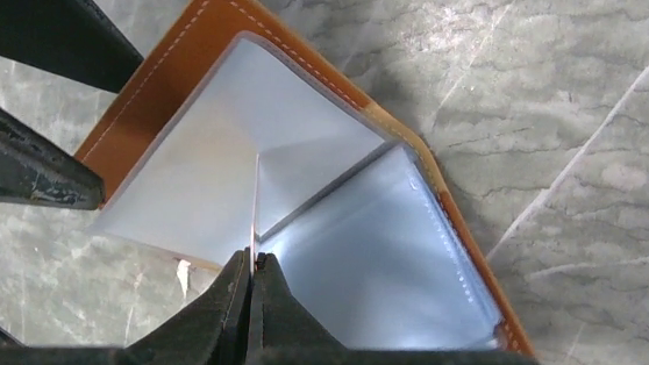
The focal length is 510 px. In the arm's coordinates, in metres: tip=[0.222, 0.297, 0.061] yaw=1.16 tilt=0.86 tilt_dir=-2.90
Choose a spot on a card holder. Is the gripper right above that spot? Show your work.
Card holder: at (226, 15)
Where the gripper would land: (319, 234)
Offset right in the picture ~ -0.005 m
Offset up in the picture ~ 0.070 m
Picture right, in the arm's axes = (cos(yaw), sin(yaw)) = (cos(1.16), sin(1.16)) = (0.399, 0.917)
Picture up, in the arm's axes = (-sin(yaw), cos(yaw)) = (-0.917, 0.399)
Move = offset right * picture right + offset up * picture up = -0.005 * (0.399, 0.917) + 0.070 * (-0.917, 0.399) = (-0.066, 0.023) m
New position = tip + move = (0.222, 0.297) + (-0.066, 0.023) = (0.156, 0.320) m
Length of the move = sqrt((-0.066)**2 + 0.023**2) = 0.070 m
Lined up (within 0.02 m)? 0.070 >= 0.02, so no
